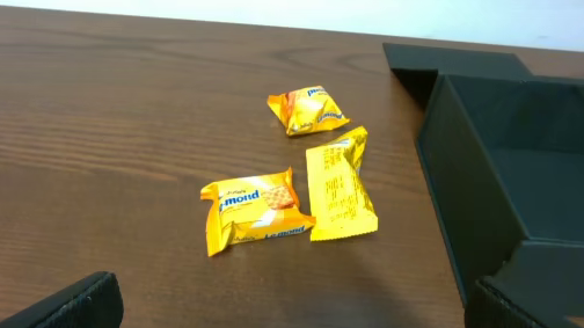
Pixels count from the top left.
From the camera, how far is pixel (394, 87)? 46.9 cm
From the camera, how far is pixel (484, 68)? 51.6 cm
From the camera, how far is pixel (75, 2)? 59.1 cm
